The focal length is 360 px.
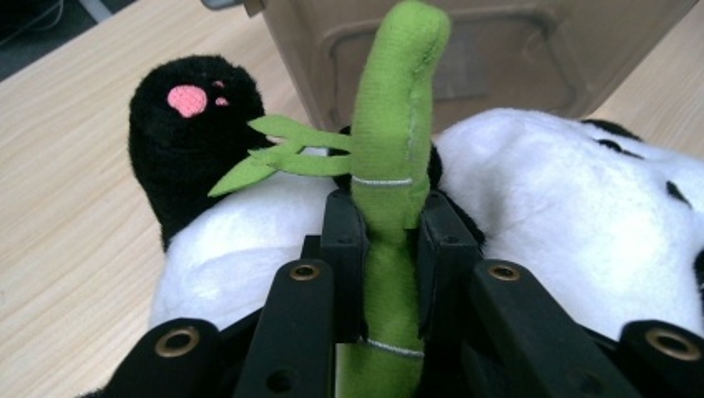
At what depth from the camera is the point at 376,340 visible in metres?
0.09

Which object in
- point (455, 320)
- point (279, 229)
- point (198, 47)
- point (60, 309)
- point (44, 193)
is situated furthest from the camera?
point (198, 47)

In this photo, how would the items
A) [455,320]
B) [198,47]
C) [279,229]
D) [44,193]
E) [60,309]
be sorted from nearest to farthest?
1. [455,320]
2. [279,229]
3. [60,309]
4. [44,193]
5. [198,47]

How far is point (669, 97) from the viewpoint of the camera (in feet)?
0.79

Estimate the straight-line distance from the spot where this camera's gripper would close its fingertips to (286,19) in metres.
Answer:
0.11

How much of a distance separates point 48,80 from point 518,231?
0.41 meters

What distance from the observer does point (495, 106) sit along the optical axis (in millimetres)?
219

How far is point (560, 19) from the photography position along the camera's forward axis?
0.530ft

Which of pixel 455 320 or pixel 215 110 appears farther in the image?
pixel 215 110

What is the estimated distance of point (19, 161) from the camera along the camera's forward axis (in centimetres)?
28.0

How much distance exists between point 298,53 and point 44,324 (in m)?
0.22

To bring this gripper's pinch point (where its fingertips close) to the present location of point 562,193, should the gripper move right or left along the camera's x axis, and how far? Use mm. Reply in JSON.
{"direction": "right", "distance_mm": 39}

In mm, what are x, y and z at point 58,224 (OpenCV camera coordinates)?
(-201, 18, 246)

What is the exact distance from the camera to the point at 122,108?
29.6 centimetres

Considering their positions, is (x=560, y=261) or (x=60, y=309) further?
(x=60, y=309)

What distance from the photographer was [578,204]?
0.08 metres

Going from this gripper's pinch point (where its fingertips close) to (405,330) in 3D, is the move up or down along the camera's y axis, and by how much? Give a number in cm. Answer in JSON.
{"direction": "down", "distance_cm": 2.5}

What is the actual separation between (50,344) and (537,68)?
315mm

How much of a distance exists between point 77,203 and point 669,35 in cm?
45.1

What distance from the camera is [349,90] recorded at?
0.21 metres

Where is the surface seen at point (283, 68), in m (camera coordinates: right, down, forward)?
(-0.055, -0.107, 0.295)

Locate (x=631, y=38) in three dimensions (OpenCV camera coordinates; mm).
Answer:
(137, -78, 174)

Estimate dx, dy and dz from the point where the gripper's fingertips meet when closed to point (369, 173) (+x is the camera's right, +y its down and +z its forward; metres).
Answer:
(-0.006, -0.013, -0.026)

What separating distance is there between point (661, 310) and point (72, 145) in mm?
358

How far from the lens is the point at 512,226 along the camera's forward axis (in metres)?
0.09

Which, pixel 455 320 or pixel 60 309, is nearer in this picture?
pixel 455 320

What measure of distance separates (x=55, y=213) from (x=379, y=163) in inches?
10.74
